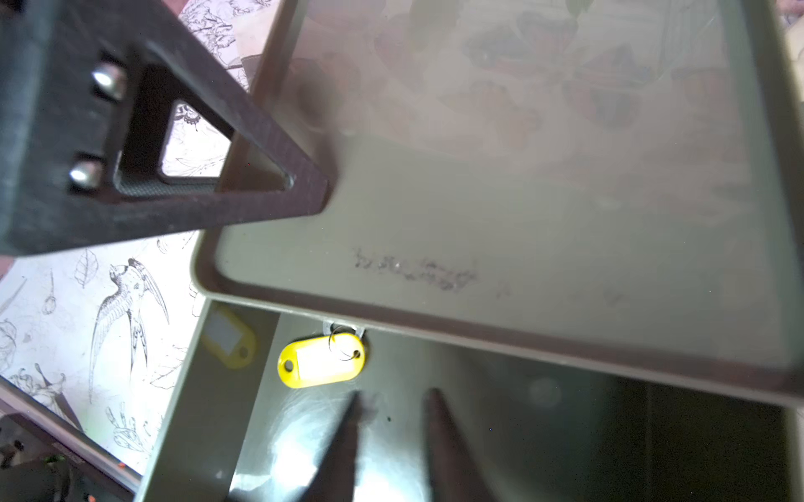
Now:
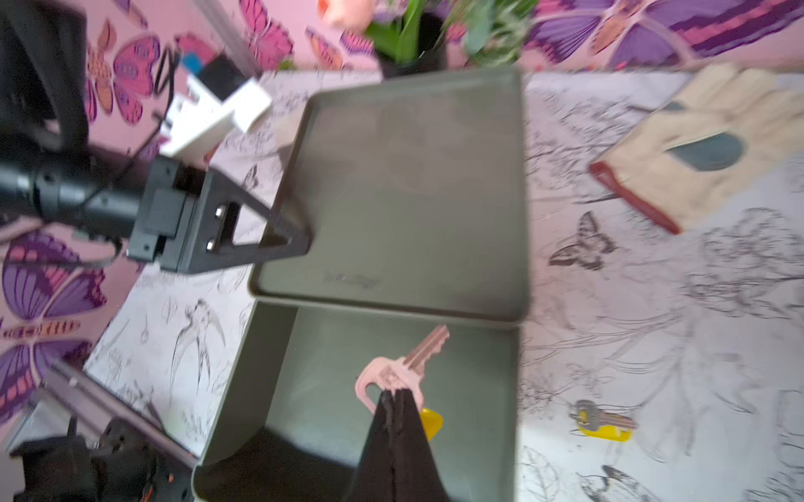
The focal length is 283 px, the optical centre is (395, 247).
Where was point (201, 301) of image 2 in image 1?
[133, 262]
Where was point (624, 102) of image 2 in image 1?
hidden
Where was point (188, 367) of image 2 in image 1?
[115, 350]
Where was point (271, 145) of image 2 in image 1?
[232, 54]
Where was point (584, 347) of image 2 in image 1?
hidden
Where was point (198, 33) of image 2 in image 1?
out of view
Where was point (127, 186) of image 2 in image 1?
out of view
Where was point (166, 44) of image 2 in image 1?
out of view
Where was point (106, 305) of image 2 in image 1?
out of view
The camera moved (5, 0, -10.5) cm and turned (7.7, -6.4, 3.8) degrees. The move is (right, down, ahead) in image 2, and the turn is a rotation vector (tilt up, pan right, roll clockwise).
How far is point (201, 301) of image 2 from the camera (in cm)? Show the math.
Same point in image 1: (133, 262)
Lens distortion: small
Without the rotation = (133, 262) rotated by (-7.7, 6.4, -3.8) degrees = (185, 313)
Parallax in x = 185 − 201 = -16 px
Pixels from centre = 185 − 395 = -210 px
Depth = (focal length × move right − pixels from centre × move ahead) ÷ parallax = (283 × 5 − (-210) × (-10.5)) ÷ (-16) = (1415 − 2205) ÷ (-16) = -790 ÷ (-16) = 49.4 cm
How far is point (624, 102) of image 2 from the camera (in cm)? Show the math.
Same point in image 1: hidden, so can't triangulate
Depth by eye ≈ 43.1 cm
